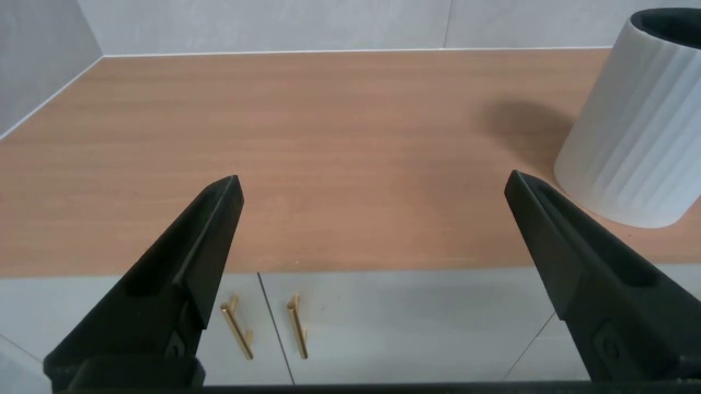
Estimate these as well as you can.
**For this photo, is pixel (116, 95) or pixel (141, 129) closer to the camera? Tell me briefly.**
Should be pixel (141, 129).

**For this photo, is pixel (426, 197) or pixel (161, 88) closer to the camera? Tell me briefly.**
Should be pixel (426, 197).

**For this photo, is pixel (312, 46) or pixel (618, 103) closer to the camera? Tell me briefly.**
Should be pixel (618, 103).

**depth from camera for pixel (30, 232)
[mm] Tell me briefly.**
Somewhere near 416 mm.

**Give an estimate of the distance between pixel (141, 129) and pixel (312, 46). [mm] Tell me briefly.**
Around 424 mm.

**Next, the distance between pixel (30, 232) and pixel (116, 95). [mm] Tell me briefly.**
Estimated: 349 mm.

